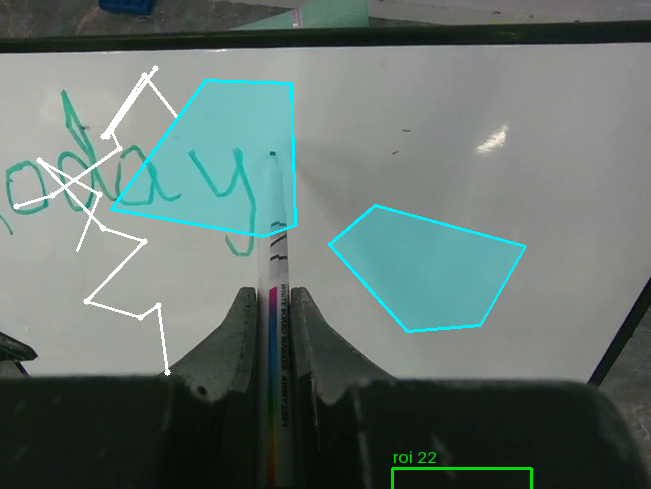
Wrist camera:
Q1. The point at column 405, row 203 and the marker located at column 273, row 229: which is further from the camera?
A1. I think the point at column 405, row 203.

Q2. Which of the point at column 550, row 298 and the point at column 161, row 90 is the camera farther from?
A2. It would be the point at column 550, row 298.

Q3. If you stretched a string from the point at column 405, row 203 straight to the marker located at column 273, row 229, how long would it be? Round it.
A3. Estimated: 0.08 m.

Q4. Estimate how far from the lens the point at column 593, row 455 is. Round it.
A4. Around 0.03 m.

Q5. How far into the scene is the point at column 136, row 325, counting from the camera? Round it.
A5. Roughly 0.29 m from the viewpoint.

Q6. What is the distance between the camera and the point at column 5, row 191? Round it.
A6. Maybe 0.24 m.

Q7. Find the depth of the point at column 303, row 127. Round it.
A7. Depth: 0.19 m.

